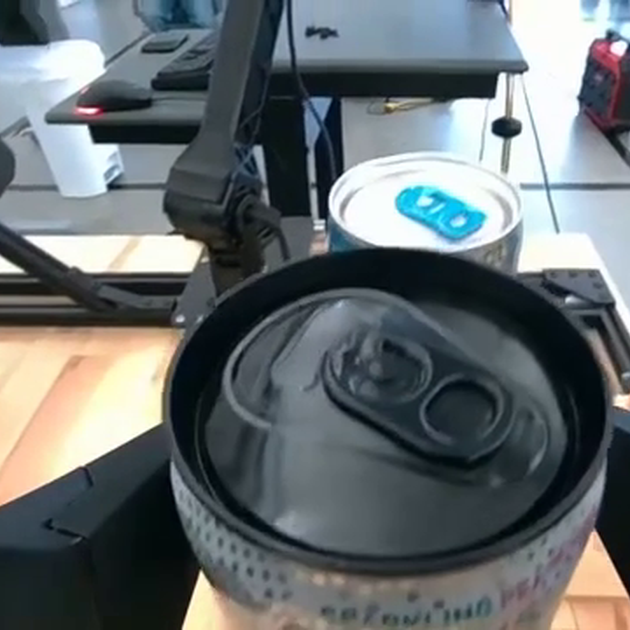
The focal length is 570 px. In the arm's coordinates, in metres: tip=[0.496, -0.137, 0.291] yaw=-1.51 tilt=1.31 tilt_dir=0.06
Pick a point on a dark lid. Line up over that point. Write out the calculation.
Dark lid: pixel (391, 403)
Where the gripper would land: (406, 414)
Offset right in the picture ≈ -0.004 m
Offset up in the picture ≈ -0.018 m
Picture right, in the arm's axes = (cos(yaw), sin(yaw)) = (cos(-1.51), sin(-1.51)) = (0.061, -0.998)
Picture up, in the arm's axes = (-sin(yaw), cos(yaw)) = (0.998, 0.061)
Move = offset right × picture right + offset up × picture up = -0.004 × (0.061, -0.998) + (-0.018) × (0.998, 0.061) = (-0.018, 0.003) m
Target = tip + move = (0.496, -0.137) + (-0.018, 0.003) = (0.478, -0.134) m
Distance to move = √((-0.018)² + 0.003²) = 0.018 m
Lined up before the move (within 0.02 m)? 0.018 < 0.02, so yes
